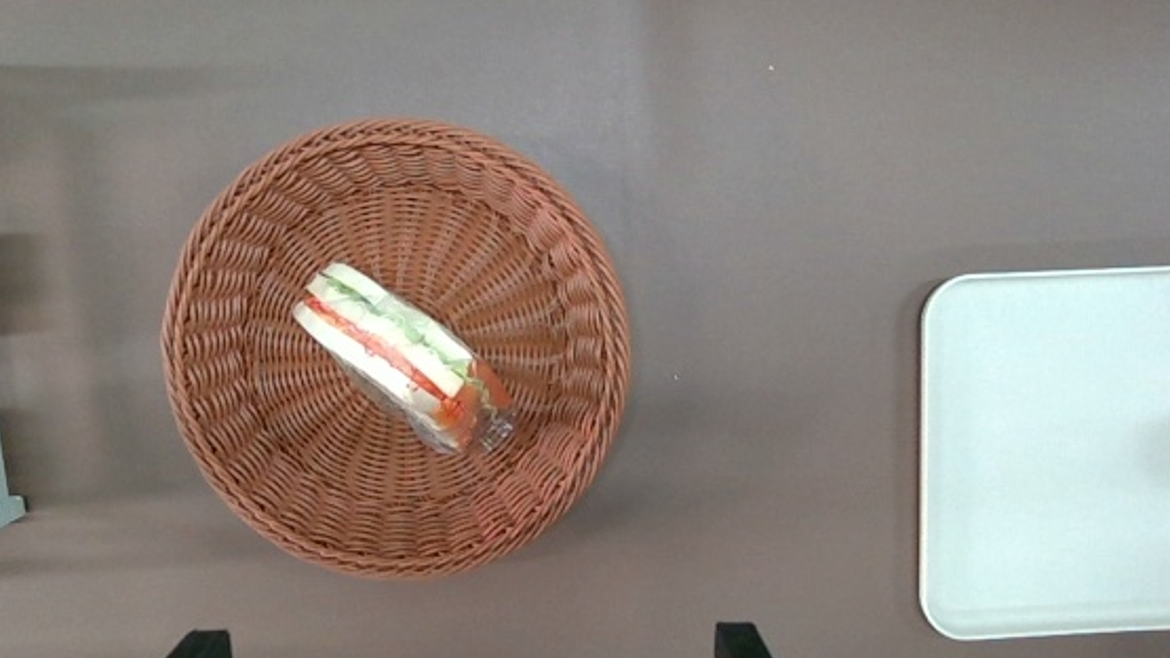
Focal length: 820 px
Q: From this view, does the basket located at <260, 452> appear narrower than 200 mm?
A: No
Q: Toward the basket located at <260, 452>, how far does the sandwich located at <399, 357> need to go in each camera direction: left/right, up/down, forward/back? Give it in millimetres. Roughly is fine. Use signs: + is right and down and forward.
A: [-108, 66, 85]
